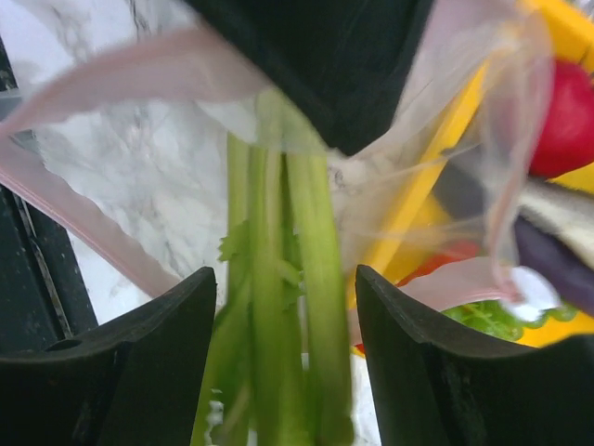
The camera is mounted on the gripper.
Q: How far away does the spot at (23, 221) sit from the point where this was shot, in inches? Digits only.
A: 10
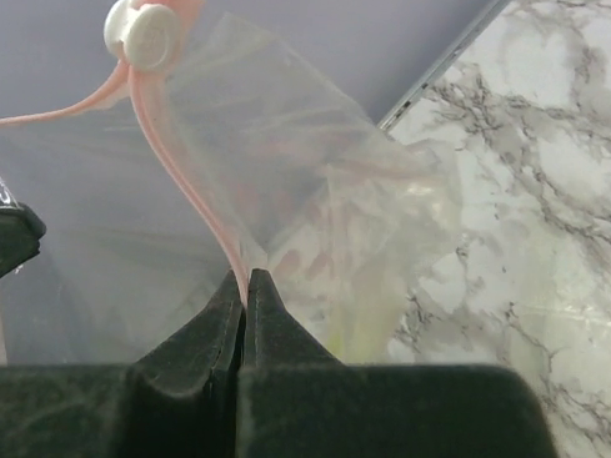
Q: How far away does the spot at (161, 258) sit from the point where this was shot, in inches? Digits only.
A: 25
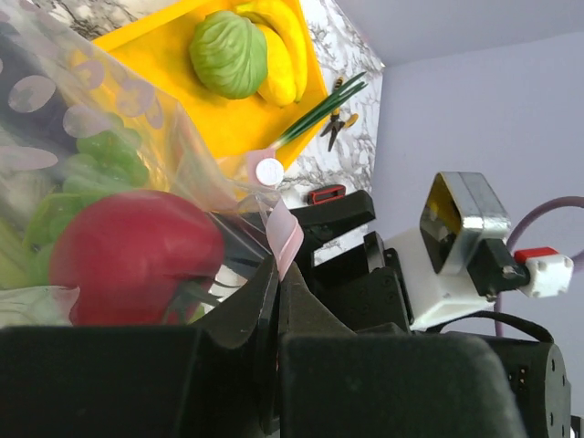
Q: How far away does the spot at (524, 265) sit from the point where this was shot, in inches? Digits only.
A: 7
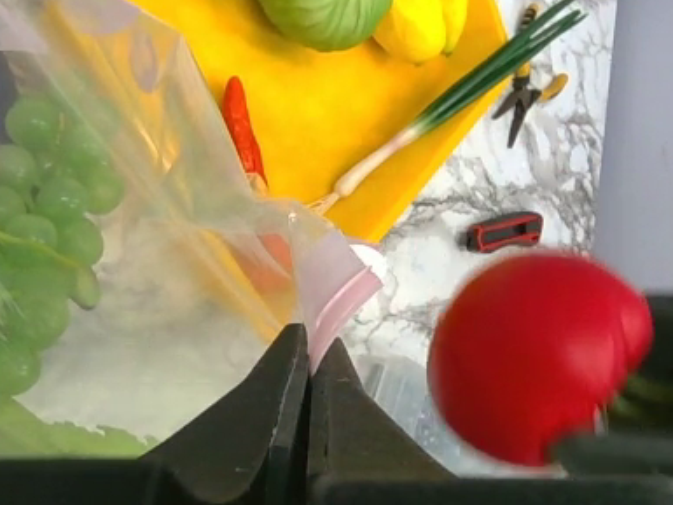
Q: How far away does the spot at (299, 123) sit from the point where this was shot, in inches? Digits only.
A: 20
